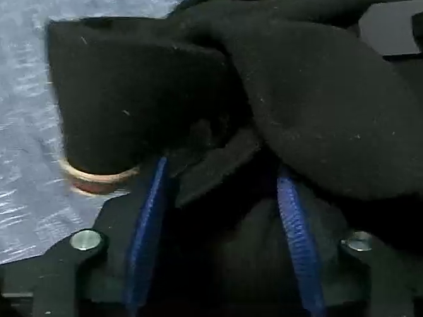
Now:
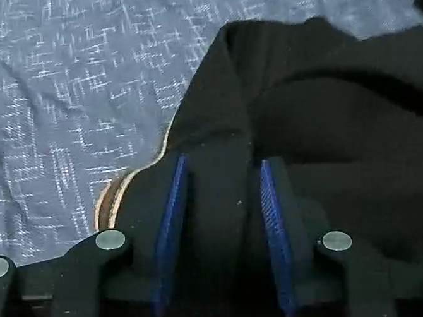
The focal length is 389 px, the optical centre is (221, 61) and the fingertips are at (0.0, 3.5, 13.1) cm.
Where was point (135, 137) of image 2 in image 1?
[21, 161]
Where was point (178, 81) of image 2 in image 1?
[53, 104]
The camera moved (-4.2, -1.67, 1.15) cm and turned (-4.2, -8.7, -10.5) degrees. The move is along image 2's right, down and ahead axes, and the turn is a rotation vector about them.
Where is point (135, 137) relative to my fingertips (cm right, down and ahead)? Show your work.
Match in image 1: (21, 161)
Lens distortion: too large to triangulate
Depth ≈ 19.2 cm
Right of the camera ≈ -4.4 cm
Down from the camera ≈ 3.8 cm
Offset = (right, down, depth) − fingertips = (-4.4, 3.8, 19.2) − (0.0, 3.5, 13.1) = (-4.4, 0.3, 6.1) cm
Between the fingers? no
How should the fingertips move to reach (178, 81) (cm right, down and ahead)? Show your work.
Match in image 1: (53, 104)
Lens distortion: too large to triangulate
Depth ≈ 21.3 cm
Right of the camera = (x − centre x) × depth / focal length = (178 − 221) × 21.3 / 389 = -2.4 cm
Down from the camera = (y − centre y) × depth / focal length = (81 − 61) × 21.3 / 389 = 1.1 cm
Offset = (right, down, depth) − fingertips = (-2.4, 1.1, 21.3) − (0.0, 3.5, 13.1) = (-2.4, -2.4, 8.2) cm
Between the fingers? no
